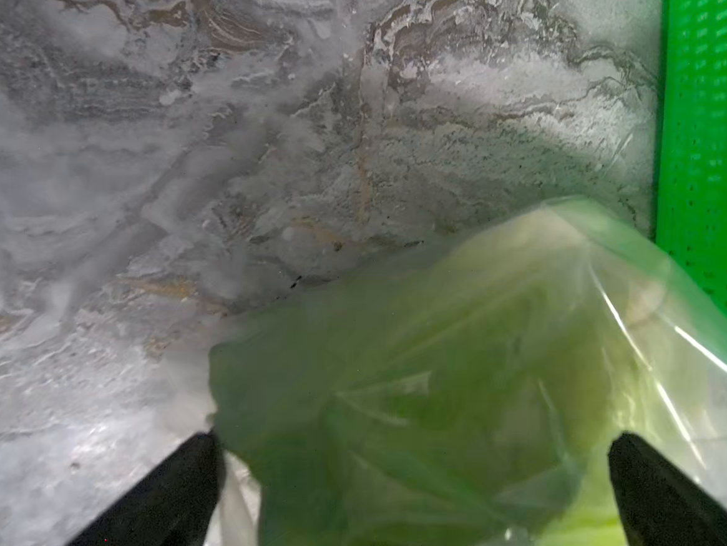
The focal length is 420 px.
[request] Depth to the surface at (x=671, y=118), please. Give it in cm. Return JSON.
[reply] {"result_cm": 20.5}
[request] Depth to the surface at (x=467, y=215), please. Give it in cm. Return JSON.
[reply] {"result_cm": 19.6}
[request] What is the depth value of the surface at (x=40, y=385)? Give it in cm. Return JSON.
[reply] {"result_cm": 16.5}
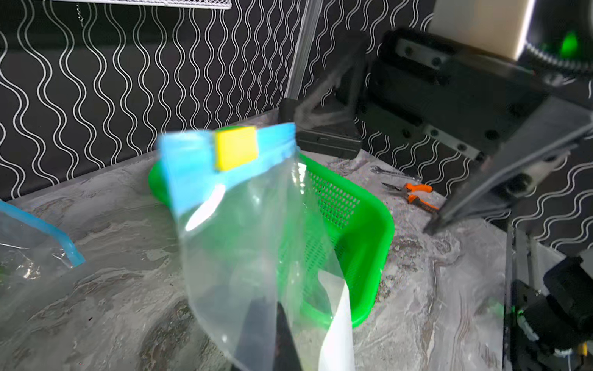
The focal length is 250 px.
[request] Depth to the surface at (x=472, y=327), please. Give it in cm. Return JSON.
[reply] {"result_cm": 47.2}
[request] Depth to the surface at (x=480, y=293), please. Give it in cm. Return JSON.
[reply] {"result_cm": 53.4}
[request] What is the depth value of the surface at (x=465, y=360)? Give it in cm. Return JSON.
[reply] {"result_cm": 42.6}
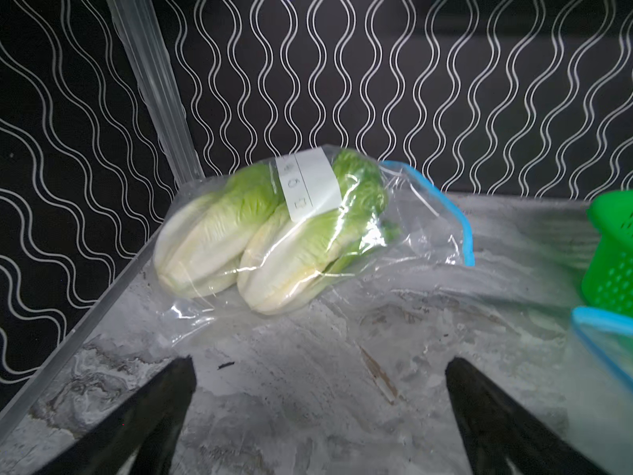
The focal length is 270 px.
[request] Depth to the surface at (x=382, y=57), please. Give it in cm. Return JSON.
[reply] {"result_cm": 37.7}
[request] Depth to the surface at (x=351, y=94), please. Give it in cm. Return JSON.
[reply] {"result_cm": 41.6}
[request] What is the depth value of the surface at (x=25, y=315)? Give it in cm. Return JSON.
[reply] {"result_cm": 26.1}
